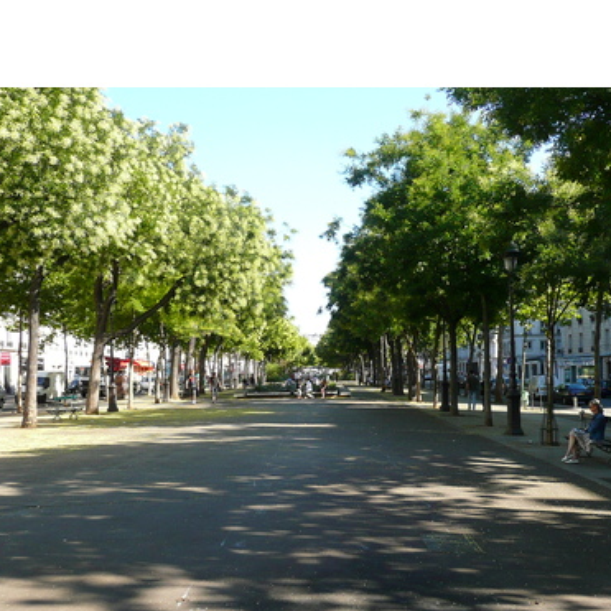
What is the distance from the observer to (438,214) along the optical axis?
1152 inches

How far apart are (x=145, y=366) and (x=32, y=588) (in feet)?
217

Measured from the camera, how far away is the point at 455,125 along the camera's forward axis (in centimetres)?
3277

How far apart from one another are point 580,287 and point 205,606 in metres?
19.8

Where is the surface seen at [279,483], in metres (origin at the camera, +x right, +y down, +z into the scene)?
(-0.39, 2.61, 13.04)

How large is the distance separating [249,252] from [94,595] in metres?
30.7

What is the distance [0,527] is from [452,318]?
2629 cm

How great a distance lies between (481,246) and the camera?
26132 mm

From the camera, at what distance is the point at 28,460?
1778 centimetres

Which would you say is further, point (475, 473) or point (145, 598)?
point (475, 473)

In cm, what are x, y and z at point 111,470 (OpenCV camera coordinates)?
(-334, 283, 1538)

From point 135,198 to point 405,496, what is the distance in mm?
20543

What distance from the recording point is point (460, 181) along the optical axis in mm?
29062

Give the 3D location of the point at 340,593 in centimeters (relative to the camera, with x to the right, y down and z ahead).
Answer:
(25, 210, 642)

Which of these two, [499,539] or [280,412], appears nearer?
[499,539]

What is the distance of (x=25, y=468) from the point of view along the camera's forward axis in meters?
16.1

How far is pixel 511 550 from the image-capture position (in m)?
7.99

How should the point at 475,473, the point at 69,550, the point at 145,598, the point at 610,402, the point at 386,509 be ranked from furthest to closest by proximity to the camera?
the point at 610,402 > the point at 475,473 > the point at 386,509 > the point at 69,550 > the point at 145,598

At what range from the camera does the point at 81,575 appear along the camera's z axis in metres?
7.07

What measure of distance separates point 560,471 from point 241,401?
4177 cm

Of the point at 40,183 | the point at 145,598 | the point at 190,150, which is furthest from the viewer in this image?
the point at 190,150

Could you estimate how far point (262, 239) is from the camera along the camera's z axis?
126 feet

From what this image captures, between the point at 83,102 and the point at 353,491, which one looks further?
the point at 83,102
